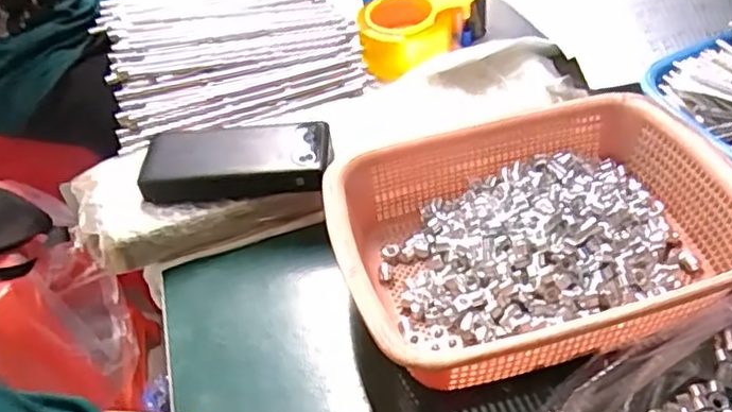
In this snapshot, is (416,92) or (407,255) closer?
(407,255)

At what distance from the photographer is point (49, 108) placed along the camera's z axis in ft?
3.730

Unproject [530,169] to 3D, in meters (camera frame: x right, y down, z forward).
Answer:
(0.137, -0.030, 0.547)

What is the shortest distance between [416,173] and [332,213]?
9.8 cm

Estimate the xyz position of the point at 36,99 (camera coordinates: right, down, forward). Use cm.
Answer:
(-52.8, -17.0, 112.5)

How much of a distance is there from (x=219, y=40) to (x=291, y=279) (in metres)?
0.284

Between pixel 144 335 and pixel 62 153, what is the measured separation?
1.557 feet

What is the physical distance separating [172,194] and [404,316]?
0.710ft

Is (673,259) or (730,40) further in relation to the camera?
(730,40)

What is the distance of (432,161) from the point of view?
544 mm

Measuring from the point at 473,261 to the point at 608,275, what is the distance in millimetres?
98

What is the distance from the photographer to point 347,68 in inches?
26.46

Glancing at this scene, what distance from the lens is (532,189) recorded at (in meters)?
0.527

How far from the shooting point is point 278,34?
700mm

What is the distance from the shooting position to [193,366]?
0.493m

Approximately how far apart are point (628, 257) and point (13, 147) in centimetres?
103.8

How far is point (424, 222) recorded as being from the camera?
55.1 cm

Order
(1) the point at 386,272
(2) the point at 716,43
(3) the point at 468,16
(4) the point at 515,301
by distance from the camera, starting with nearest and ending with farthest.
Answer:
(4) the point at 515,301 → (1) the point at 386,272 → (2) the point at 716,43 → (3) the point at 468,16

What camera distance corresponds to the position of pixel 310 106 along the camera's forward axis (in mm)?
647

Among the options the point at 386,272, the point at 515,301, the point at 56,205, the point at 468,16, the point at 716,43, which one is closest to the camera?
the point at 515,301

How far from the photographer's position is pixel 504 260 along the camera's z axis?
0.475 metres

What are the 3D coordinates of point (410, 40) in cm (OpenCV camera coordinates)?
(4.8, -17.5, 72.0)

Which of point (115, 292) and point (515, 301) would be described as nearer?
point (515, 301)
